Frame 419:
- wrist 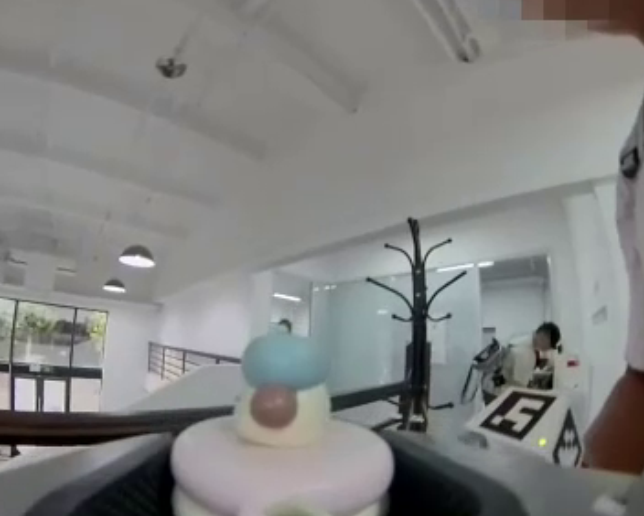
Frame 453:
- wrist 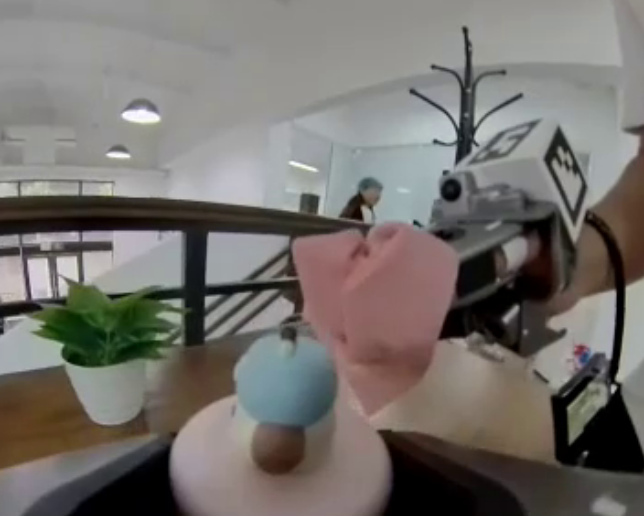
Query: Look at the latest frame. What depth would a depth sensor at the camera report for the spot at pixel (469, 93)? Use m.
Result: 0.89 meters.
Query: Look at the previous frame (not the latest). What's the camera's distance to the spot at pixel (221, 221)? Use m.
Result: 4.34 meters.
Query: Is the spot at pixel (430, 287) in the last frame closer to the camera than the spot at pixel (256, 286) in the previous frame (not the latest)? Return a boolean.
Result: True
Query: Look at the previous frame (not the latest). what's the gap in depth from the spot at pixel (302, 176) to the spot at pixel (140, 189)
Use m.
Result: 0.64 meters.
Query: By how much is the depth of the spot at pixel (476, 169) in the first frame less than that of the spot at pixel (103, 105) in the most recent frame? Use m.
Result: 2.39 meters.
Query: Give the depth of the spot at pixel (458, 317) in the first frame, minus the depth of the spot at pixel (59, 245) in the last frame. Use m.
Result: -1.56 meters.
